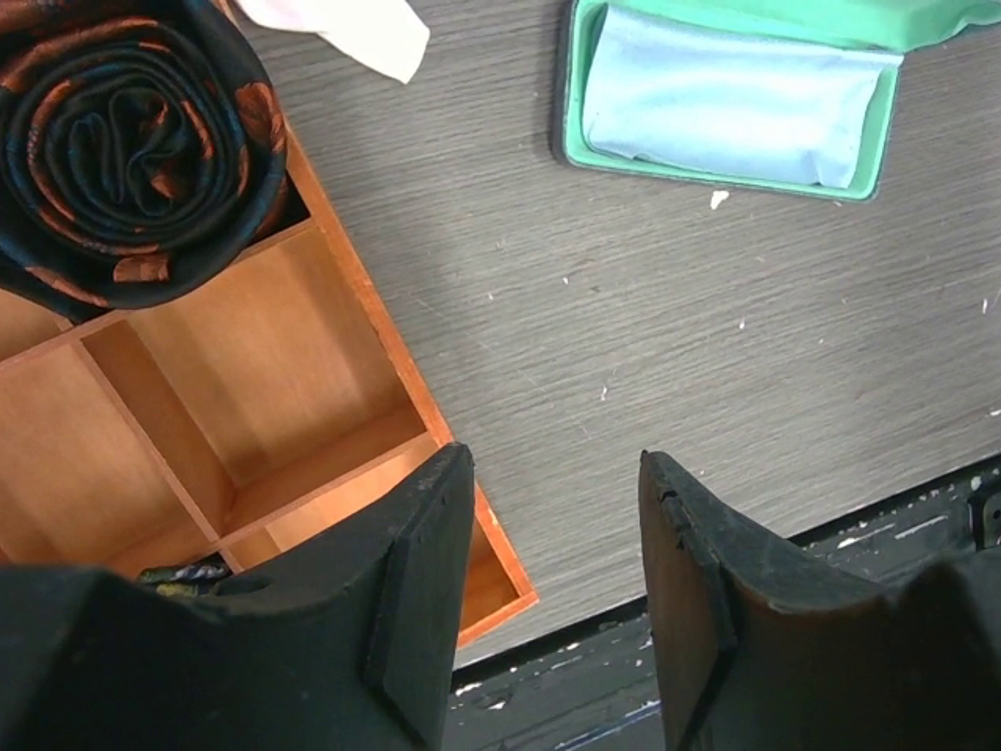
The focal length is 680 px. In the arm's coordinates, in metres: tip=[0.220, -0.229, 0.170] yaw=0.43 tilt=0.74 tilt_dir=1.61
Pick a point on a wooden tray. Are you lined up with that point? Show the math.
Wooden tray: at (157, 437)
Going straight down, the gripper lands at: (440, 352)
Error right in the image ≈ -0.104 m
Error up in the image ≈ -0.017 m
Image right, in the arm's axes = (cos(yaw), sin(yaw)) = (cos(0.43), sin(0.43)) = (0.909, 0.417)
Image up, in the arm's axes = (-sin(yaw), cos(yaw)) = (-0.417, 0.909)
Move = error right * image right + error up * image up = -0.104 * (0.909, 0.417) + (-0.017) * (-0.417, 0.909) = (-0.087, -0.059) m
New position = tip + move = (0.220, -0.229) + (-0.087, -0.059) = (0.133, -0.288) m
Length of the move = sqrt((-0.087)^2 + (-0.059)^2) = 0.105 m
Lined up (within 0.02 m)? 0.105 >= 0.02, so no
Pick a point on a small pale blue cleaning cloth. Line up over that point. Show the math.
Small pale blue cleaning cloth: at (718, 102)
Going straight down, the gripper lands at: (440, 352)
Error right in the image ≈ 0.124 m
Error up in the image ≈ 0.108 m
Image right, in the arm's axes = (cos(yaw), sin(yaw)) = (cos(0.43), sin(0.43)) = (0.909, 0.417)
Image up, in the arm's axes = (-sin(yaw), cos(yaw)) = (-0.417, 0.909)
Move = error right * image right + error up * image up = 0.124 * (0.909, 0.417) + 0.108 * (-0.417, 0.909) = (0.068, 0.150) m
New position = tip + move = (0.220, -0.229) + (0.068, 0.150) = (0.288, -0.079) m
Length of the move = sqrt(0.068^2 + 0.150^2) = 0.165 m
Lined up before moving (within 0.02 m)? 0.165 >= 0.02, so no
